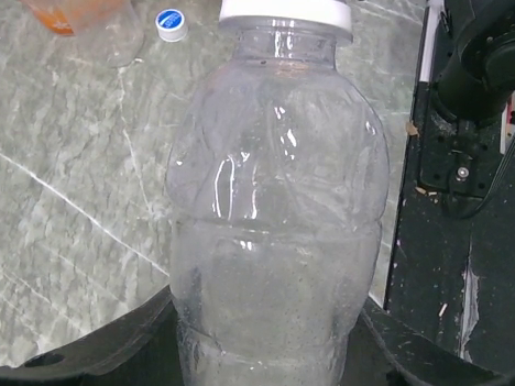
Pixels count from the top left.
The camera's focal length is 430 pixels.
Q: Moving straight at a fixed speed, which of the bottle at (278, 165) or the white cap at (171, 22) would take the camera more seconds to touch?
A: the white cap
Q: If the camera were pointing due south, would the bottle at (278, 165) be east or west of the white cap at (171, 22)?
A: west
Q: Is it true that the white cap at (171, 22) is closer to the camera than the bottle at (278, 165)?
A: no
Q: If you're looking at the white cap at (171, 22) in the image and want to look at the bottle at (278, 165) next, which way do you shift your gaze, left or right?
A: right
